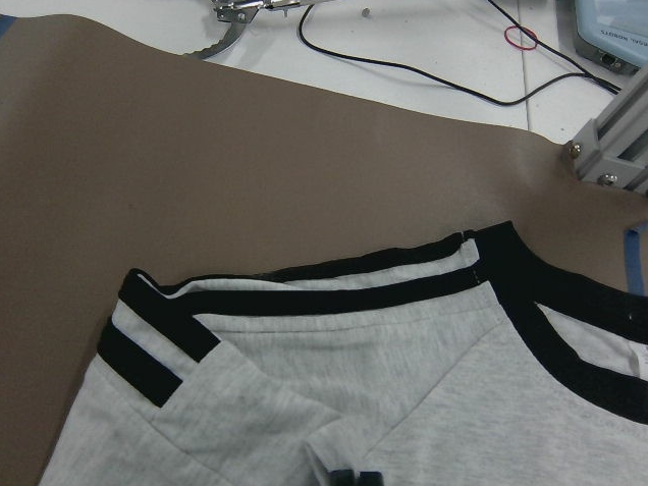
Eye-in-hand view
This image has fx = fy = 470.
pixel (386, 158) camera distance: 11.2 inches
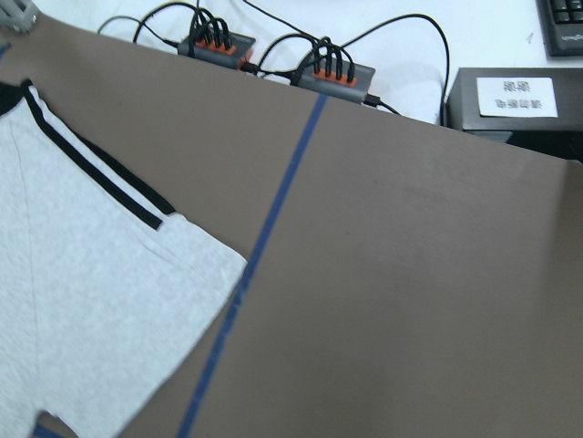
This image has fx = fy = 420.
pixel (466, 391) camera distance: 13.7 inches
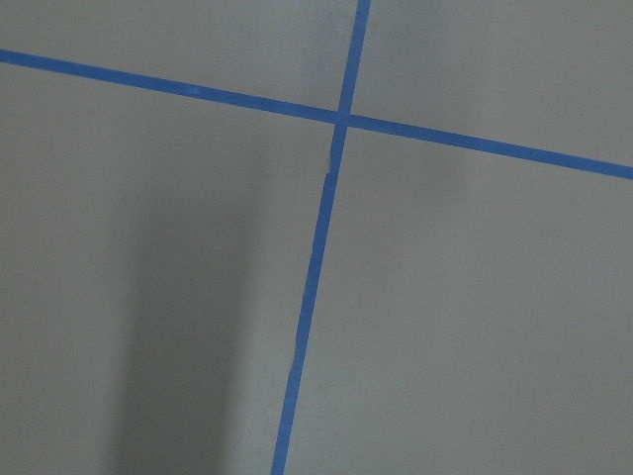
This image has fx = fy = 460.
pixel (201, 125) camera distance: 14.3 inches
